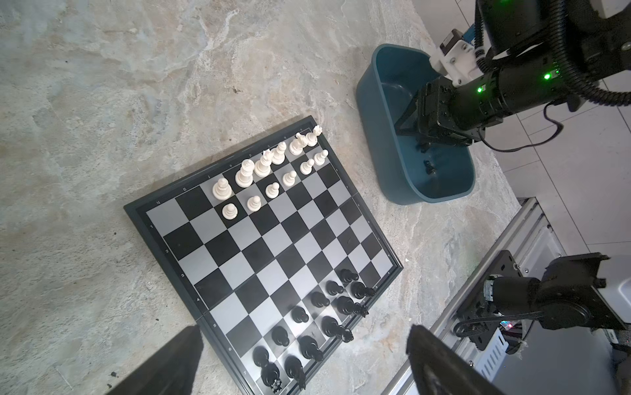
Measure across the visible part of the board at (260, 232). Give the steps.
Real size ≈ 24.8 cm
Opposite edges: (218, 160), (331, 353)
Apparent size = √((331 - 218)² + (353 - 160)²) = 224 px
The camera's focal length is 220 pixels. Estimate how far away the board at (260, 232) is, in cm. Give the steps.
Depth = focal length · real size / apparent size = 220 · 24.8 / 224 = 24.4 cm
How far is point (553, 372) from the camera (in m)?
0.437
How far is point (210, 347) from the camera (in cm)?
23.3
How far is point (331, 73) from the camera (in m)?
0.383
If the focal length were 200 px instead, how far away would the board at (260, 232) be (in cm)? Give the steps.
Depth = focal length · real size / apparent size = 200 · 24.8 / 224 = 22.1 cm
